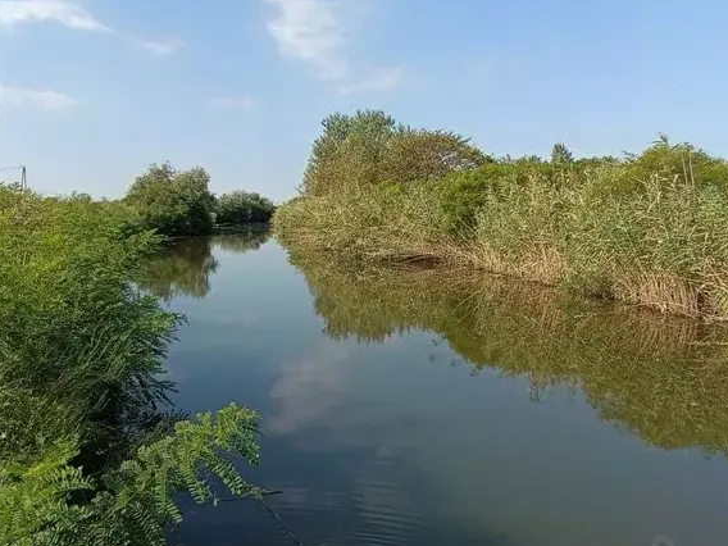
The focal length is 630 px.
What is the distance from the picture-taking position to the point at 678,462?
627cm

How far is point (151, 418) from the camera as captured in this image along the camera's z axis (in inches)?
251

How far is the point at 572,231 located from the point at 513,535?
35.4ft

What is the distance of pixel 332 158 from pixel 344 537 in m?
37.1

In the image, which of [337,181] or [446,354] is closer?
[446,354]

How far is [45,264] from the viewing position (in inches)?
197

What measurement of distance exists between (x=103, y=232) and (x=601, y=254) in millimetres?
10118

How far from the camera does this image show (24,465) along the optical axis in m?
2.85

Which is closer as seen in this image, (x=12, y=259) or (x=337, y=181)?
(x=12, y=259)

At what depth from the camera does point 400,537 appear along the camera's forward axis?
479 centimetres

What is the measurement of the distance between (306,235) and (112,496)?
2945cm

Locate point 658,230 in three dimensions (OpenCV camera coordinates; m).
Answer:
(5.42, -0.84, 12.09)

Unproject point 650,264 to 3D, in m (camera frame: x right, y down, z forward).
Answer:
(5.48, -0.20, 12.59)

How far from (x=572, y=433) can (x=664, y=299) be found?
652cm

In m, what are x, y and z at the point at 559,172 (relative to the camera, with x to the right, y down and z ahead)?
(5.42, -2.86, 17.91)

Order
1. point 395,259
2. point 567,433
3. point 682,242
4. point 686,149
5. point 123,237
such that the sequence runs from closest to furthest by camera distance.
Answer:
1. point 567,433
2. point 123,237
3. point 682,242
4. point 686,149
5. point 395,259

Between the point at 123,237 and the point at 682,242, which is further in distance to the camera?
the point at 682,242

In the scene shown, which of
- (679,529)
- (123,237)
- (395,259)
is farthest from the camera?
(395,259)

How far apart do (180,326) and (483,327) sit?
5.76 metres

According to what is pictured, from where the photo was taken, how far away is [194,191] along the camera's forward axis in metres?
44.3

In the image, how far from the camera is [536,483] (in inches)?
224

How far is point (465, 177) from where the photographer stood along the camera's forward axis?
20.9 meters

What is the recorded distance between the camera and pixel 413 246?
2238 cm
